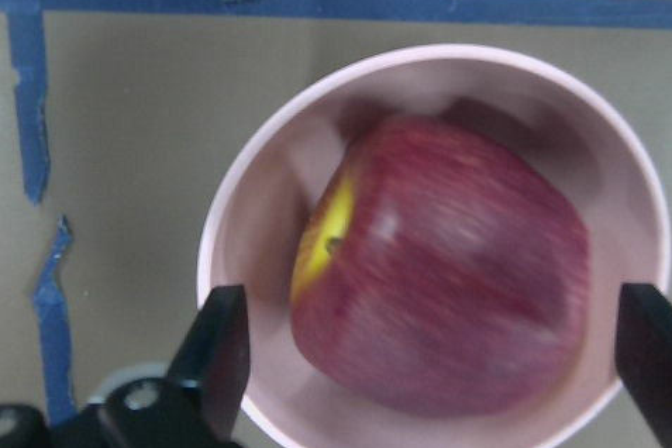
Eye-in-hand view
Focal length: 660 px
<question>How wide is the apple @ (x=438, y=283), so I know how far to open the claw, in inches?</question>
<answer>It's about 3 in across.</answer>
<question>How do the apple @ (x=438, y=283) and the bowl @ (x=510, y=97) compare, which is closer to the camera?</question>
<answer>The closer one is the apple.</answer>
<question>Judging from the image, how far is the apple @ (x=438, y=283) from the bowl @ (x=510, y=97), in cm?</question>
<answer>6 cm or so.</answer>
